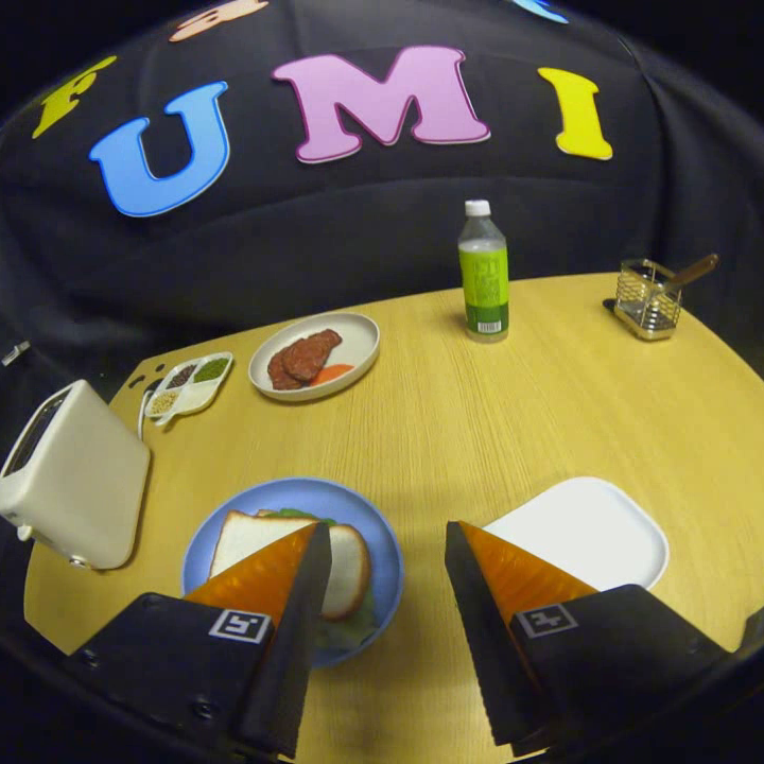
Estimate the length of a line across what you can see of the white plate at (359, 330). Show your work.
Actual size ≈ 20.2 cm
Edges: (251, 378), (378, 336)
Size in pixels = √((378 − 251)² + (378 − 336)²) = 134 px
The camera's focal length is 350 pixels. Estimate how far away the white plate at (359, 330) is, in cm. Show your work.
Depth = focal length × actual size ÷ size in pixels = 350 × 20.2 ÷ 134 = 52.8 cm
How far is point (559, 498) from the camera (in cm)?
25.0
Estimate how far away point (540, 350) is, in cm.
43.1
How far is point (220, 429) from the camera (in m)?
0.43
